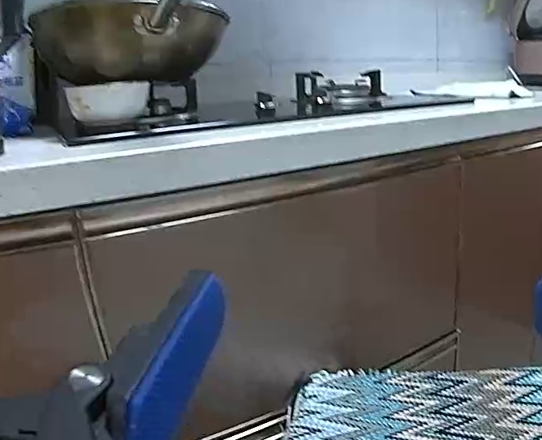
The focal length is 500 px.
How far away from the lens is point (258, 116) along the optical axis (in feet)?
2.309

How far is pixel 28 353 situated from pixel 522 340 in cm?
95.3

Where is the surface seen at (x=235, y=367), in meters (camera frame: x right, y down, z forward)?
(-0.050, 0.187, 0.614)

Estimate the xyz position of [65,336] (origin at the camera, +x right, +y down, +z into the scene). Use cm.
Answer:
(-22.4, 12.9, 49.5)

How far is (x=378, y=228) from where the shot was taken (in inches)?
26.70

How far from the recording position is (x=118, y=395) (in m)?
0.090

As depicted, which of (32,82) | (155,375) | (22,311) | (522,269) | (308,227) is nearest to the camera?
(155,375)

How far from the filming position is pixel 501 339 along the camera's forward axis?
92.8cm

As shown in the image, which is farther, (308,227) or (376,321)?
(376,321)

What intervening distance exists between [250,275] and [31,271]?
0.255m

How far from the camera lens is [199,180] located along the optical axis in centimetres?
52.6

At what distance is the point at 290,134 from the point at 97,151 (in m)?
0.222

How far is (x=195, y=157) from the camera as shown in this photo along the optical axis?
517 mm

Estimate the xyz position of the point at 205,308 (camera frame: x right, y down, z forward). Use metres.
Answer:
(-0.017, 0.022, 0.124)

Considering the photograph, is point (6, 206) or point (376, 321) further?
point (376, 321)

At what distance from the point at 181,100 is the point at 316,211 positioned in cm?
35.6

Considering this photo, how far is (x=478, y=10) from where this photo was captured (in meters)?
1.459

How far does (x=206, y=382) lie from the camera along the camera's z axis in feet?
1.960

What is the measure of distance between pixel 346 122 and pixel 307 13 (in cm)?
65.3

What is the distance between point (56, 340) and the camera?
0.491m

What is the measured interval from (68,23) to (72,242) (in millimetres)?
315

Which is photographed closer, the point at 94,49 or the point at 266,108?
the point at 94,49

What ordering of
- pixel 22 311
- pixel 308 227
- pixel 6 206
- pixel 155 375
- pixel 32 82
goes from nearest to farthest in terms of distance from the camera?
pixel 155 375
pixel 6 206
pixel 22 311
pixel 308 227
pixel 32 82
